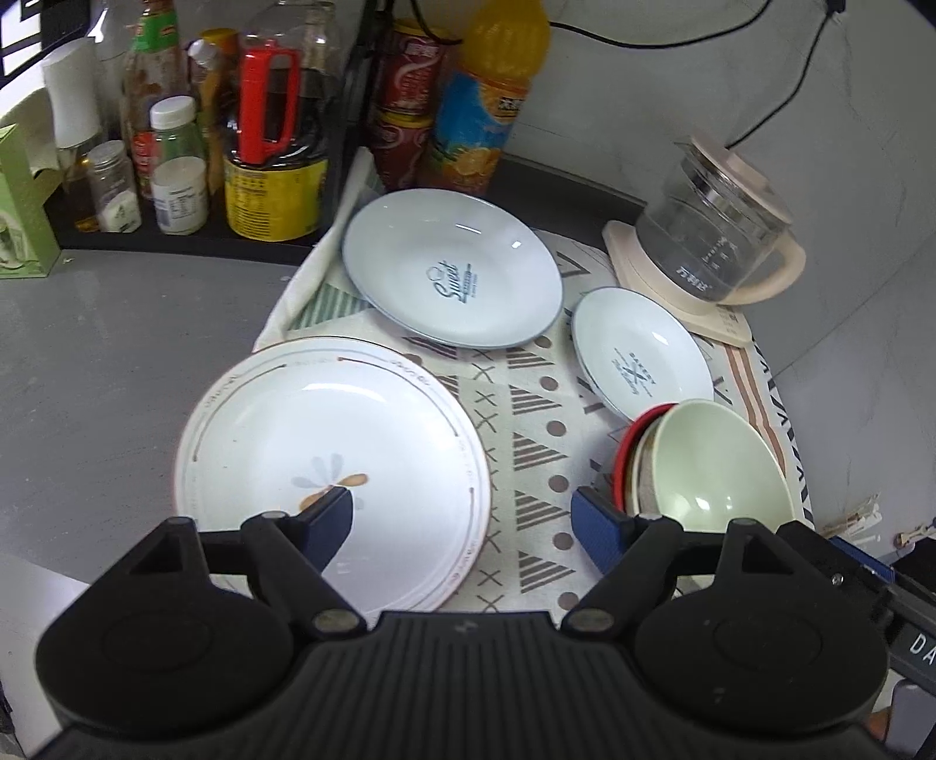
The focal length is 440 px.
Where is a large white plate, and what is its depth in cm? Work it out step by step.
Pixel: (456, 270)
Edge pixels: (346, 233), (561, 302)
Span in the image = √((561 − 346)² + (302 − 233)²) = 226 px
True span ≈ 19.6 cm
Distance = focal length × true span ÷ span in the image = 440 × 19.6 ÷ 226 = 38.2 cm
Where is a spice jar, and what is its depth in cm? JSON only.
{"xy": [176, 178], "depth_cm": 28.2}
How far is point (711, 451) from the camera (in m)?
0.292
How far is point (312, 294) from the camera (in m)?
0.319
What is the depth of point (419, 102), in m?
0.362
